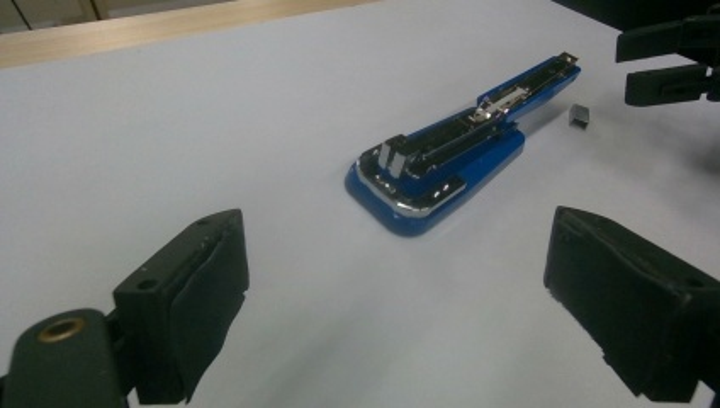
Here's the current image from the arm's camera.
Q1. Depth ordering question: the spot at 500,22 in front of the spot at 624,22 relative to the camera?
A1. Yes

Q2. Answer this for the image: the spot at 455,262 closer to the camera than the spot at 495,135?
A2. Yes

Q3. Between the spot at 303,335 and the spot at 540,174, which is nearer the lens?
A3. spot at 303,335

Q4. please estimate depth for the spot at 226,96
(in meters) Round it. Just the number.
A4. 0.26

